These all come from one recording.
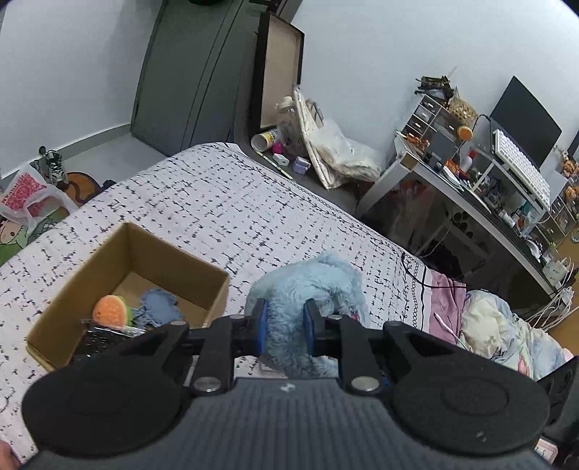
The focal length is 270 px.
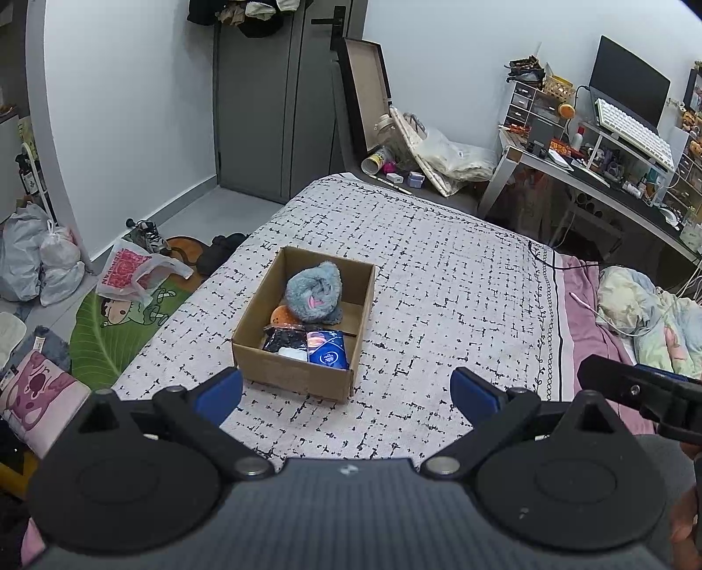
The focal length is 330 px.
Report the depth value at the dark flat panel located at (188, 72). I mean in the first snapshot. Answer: 1069 mm
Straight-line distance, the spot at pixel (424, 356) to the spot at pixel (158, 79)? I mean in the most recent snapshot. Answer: 1436 mm
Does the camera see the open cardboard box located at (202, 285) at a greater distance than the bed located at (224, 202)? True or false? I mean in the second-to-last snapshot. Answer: False
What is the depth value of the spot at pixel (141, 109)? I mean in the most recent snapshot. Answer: 988 mm
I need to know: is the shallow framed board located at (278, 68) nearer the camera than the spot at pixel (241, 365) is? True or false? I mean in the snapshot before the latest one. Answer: False
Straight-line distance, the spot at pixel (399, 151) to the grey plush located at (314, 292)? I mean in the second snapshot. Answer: 730 mm
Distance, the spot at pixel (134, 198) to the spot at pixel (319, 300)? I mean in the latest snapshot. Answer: 1219 mm
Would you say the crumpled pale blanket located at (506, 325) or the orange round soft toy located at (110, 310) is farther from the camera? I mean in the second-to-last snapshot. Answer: The crumpled pale blanket
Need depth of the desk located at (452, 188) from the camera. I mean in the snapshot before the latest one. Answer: 574 mm
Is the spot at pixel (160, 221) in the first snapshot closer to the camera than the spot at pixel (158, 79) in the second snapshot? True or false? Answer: True
